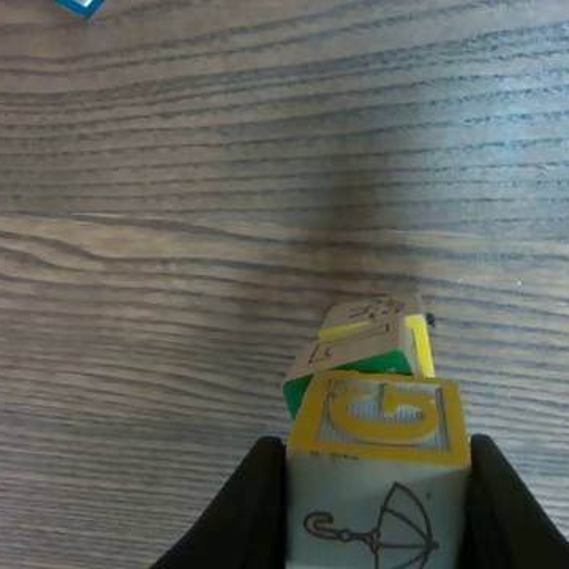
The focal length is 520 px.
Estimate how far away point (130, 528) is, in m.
0.193
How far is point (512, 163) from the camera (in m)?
0.160
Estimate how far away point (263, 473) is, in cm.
7.8
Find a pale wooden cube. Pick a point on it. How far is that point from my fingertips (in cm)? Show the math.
Where the fingertips would meet: pixel (356, 467), depth ≈ 9.5 cm
Pale wooden cube: pixel (378, 441), depth ≈ 8.4 cm
Ahead = object depth - fingertip depth = 8.4 - 9.5 = -1.1 cm
Right of the fingertips ≈ 0.4 cm
Down from the fingertips ≈ -0.8 cm
Distance = √(ahead² + right² + down²) = √((-1.1)² + 0.4² + (-0.8)²) = 1.4 cm
